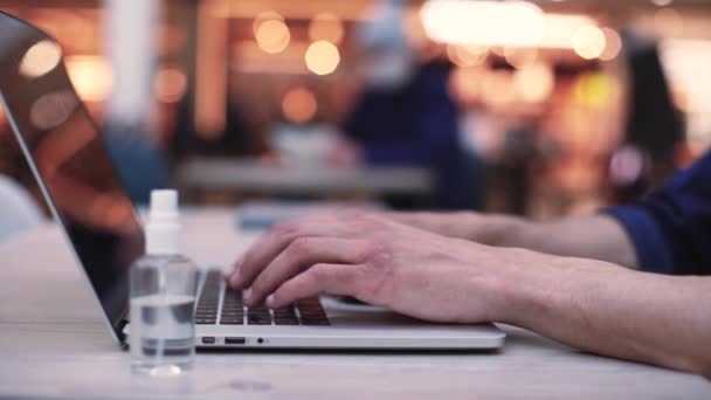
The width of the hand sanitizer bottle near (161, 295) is 0.036m.
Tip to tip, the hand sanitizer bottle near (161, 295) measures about 0.107m.
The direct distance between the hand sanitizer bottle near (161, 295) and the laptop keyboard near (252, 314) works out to 0.133m.
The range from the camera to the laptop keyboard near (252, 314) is 0.957m.
